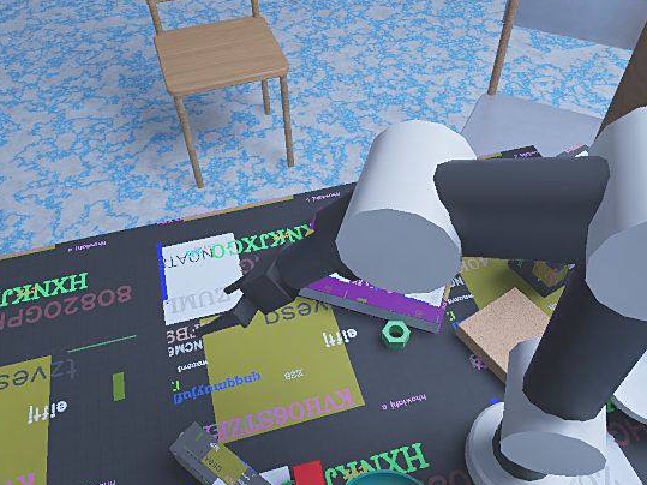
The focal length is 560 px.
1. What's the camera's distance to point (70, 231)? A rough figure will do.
approx. 213 centimetres
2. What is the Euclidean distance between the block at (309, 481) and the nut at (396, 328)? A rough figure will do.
approx. 24 centimetres
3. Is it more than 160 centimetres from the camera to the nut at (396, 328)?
no
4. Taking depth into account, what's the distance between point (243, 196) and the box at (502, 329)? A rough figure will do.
approx. 164 centimetres
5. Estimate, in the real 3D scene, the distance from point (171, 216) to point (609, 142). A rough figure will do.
approx. 198 centimetres
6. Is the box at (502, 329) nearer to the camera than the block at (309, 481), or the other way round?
the block
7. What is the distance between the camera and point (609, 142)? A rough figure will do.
approx. 34 centimetres
